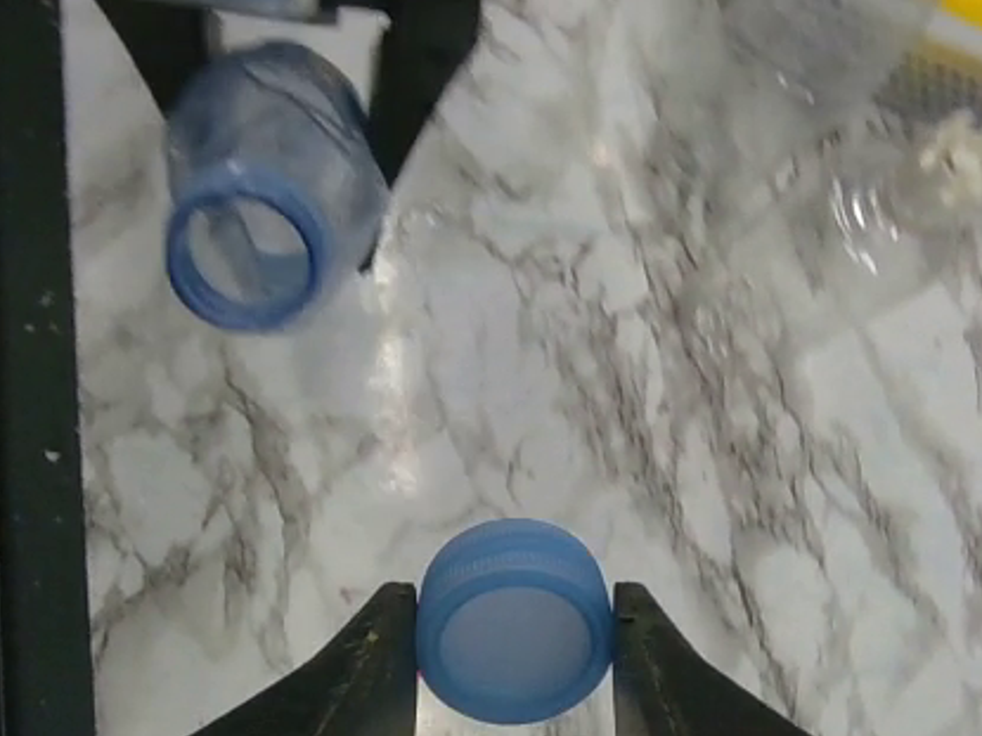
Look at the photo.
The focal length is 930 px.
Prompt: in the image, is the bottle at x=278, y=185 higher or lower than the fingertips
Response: Higher

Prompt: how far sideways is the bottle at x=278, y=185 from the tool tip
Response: Left: 4.6 centimeters

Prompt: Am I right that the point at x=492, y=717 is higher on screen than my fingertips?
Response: No

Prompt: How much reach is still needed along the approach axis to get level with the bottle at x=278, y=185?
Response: Approx. 7.7 centimeters

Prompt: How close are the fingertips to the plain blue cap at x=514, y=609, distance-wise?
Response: Approx. 1.2 centimeters

